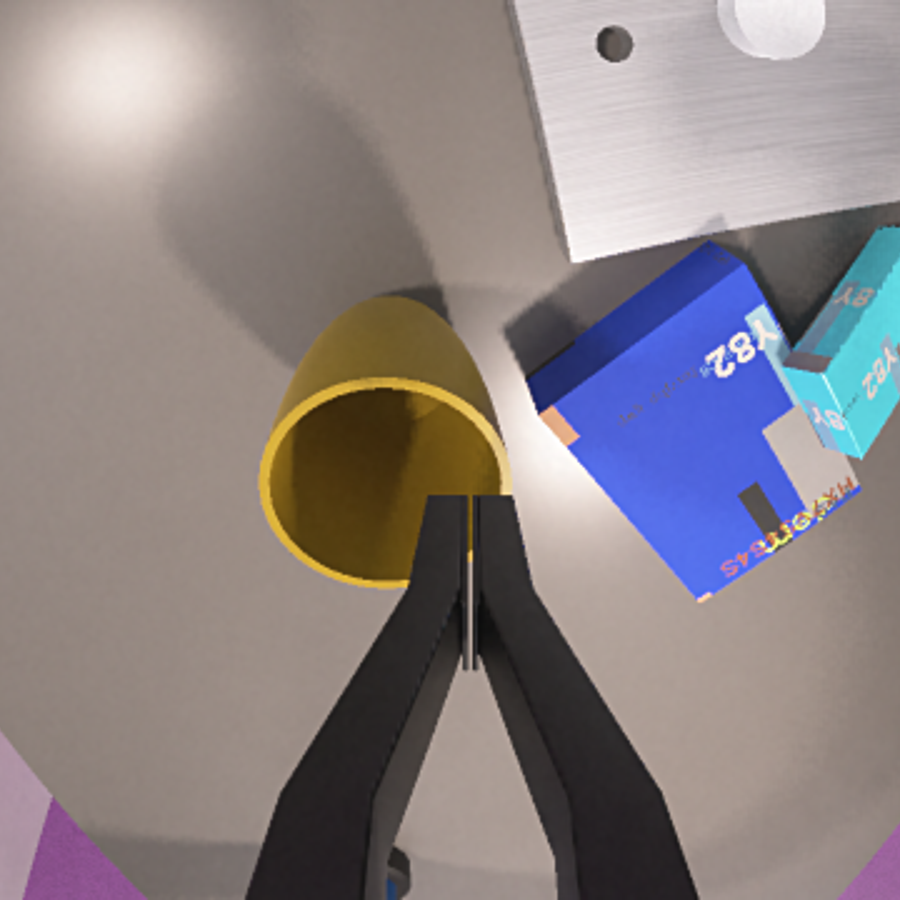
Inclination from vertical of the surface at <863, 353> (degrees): 65
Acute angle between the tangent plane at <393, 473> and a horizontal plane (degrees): 83
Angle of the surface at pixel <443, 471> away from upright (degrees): 5
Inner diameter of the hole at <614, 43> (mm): 11
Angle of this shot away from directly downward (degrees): 31
